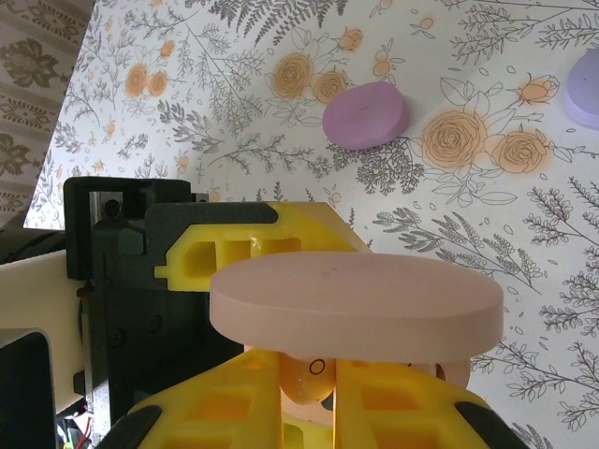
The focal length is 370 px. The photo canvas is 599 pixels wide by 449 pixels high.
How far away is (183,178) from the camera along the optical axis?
0.368m

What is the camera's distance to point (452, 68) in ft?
0.816

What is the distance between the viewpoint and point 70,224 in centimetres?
11.8

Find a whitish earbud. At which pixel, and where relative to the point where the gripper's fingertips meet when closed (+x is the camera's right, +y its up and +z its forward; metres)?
(304, 379), offset (-0.001, -0.001, -0.008)

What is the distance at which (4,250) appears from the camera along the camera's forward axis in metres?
0.151

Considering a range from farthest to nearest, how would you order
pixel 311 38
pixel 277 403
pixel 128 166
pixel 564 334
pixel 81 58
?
1. pixel 81 58
2. pixel 128 166
3. pixel 311 38
4. pixel 564 334
5. pixel 277 403

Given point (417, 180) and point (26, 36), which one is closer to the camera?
point (417, 180)

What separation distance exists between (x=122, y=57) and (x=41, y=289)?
0.421 m

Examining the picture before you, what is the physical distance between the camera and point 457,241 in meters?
0.238

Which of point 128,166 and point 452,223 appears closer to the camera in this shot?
point 452,223

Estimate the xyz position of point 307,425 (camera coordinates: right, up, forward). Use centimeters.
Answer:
(0.2, -5.8, 10.5)

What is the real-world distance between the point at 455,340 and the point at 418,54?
0.837 ft

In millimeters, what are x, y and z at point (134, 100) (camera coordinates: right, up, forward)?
(-195, 144, 421)

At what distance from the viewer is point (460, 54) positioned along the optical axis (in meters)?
0.247

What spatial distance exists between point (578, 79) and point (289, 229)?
0.192 meters

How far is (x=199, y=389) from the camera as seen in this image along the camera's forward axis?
0.070 m

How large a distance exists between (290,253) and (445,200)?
184 millimetres

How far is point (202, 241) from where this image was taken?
104 millimetres
